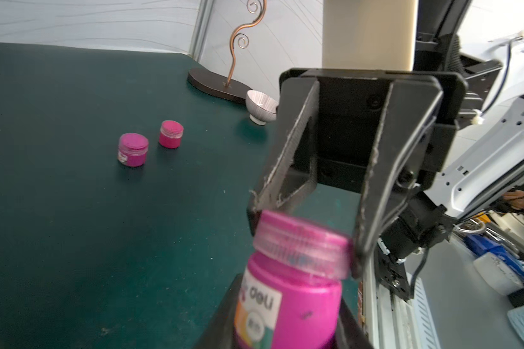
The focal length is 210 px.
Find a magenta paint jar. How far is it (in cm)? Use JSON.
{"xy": [291, 312], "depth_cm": 6.1}
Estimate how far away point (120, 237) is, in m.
0.233
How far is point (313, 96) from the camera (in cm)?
10.8
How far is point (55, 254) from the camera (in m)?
0.197
